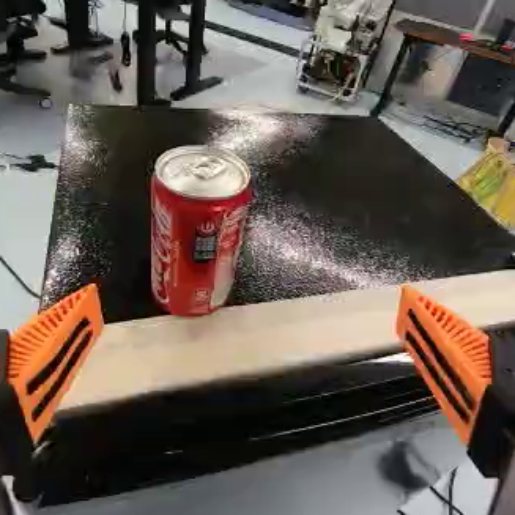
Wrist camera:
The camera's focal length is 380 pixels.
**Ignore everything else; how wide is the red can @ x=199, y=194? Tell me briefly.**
Roughly 5.4 cm.

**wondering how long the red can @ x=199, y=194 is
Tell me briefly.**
Roughly 11.2 cm.

